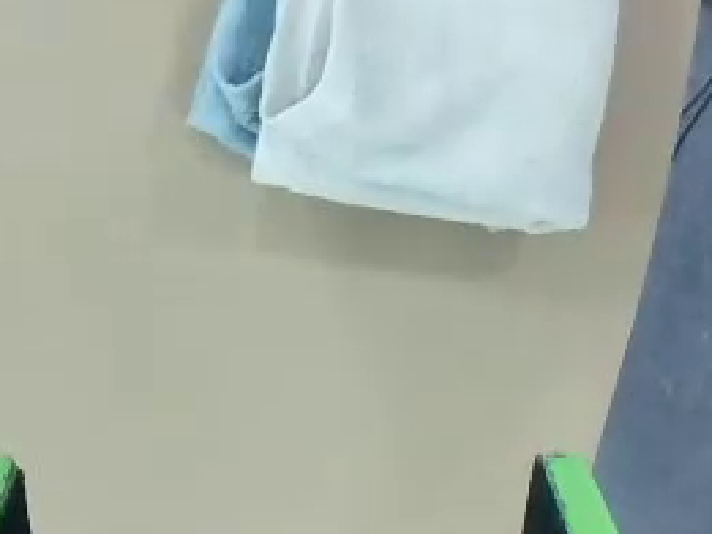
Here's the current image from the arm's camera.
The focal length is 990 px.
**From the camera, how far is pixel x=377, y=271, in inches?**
about 20.2 in

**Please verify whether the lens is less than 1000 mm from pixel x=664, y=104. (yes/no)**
yes

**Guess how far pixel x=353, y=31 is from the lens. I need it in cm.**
about 46.4 cm

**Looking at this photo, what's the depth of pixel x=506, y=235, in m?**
about 0.521 m

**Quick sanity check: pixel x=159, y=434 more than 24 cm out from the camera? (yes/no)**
yes

